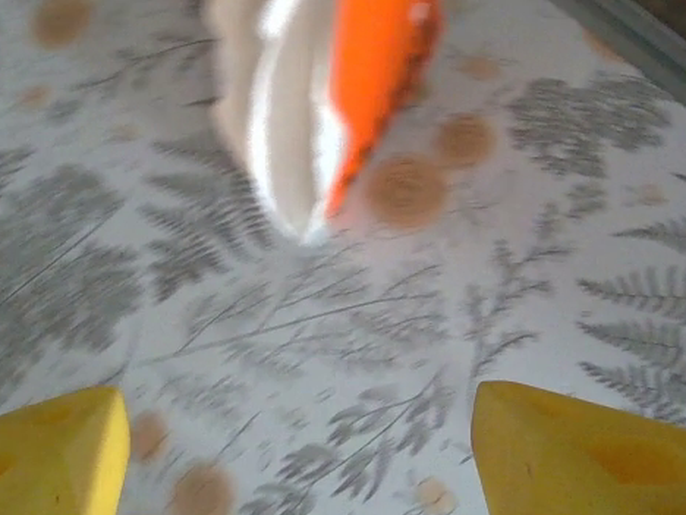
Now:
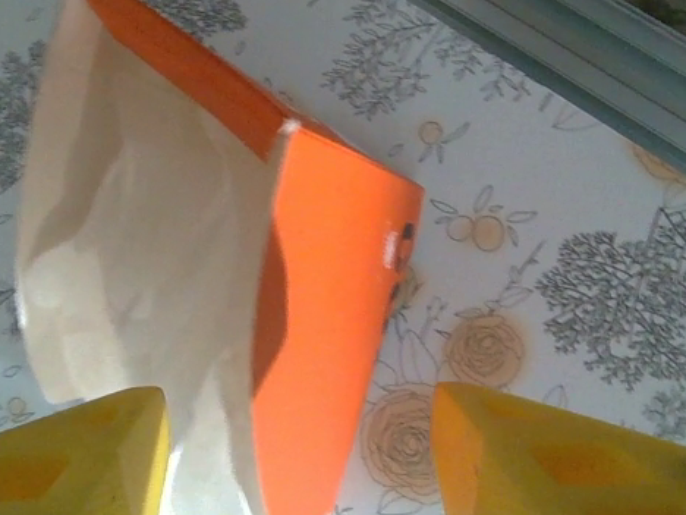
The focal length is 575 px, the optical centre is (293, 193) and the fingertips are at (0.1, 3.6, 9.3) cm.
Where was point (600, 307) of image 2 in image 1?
[549, 124]
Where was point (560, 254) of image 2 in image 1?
[527, 88]
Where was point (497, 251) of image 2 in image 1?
[485, 81]
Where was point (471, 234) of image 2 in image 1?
[470, 68]
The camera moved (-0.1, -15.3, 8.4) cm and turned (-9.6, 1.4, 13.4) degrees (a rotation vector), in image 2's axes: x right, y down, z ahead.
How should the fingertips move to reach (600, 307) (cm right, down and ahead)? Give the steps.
Match in image 1: (549, 124)
Lens distortion: small
Without the rotation = (549, 124) rotated by (9.6, -1.4, -13.4) degrees = (508, -33)
Parallax in y = -33 - 307 = -340 px
Pixels from centre = -33 - 193 = -226 px
Depth = (focal length · move down - pixels from centre · move ahead) / parallax = (575 · (-15.3) - (-226) · 8.4) / (-340) = (-8797.5 - (-1898.4)) / (-340) = -6899.1 / (-340) = 20.3 cm
Right of the camera ≈ 11.0 cm
Down from the camera ≈ 4.1 cm
Offset = (right, down, depth) - fingertips = (11.0, 4.1, 20.3) - (0.1, 3.6, 9.3) = (10.9, 0.5, 11.0) cm
Between the fingers? no
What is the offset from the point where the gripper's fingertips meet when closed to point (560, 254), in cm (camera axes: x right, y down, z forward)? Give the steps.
Match in image 1: (527, 88)
Lens distortion: small
Without the rotation = (527, 88) rotated by (9.6, -1.4, -13.4) degrees = (480, -67)
Parallax in y = -67 - 254 = -321 px
Pixels from centre = -67 - 193 = -260 px
Depth = (focal length · move down - pixels from centre · move ahead) / parallax = (575 · (-15.3) - (-260) · 8.4) / (-321) = (-8797.5 - (-2184)) / (-321) = -6613.5 / (-321) = 20.6 cm
Right of the camera = (x - centre x) · depth / focal length = (560 - 293) · 20.6 / 575 = 9.6 cm
Down from the camera = (y - centre y) · depth / focal length = (254 - 193) · 20.6 / 575 = 2.2 cm
Offset = (right, down, depth) - fingertips = (9.6, 2.2, 20.6) - (0.1, 3.6, 9.3) = (9.5, -1.4, 11.3) cm
Between the fingers? no
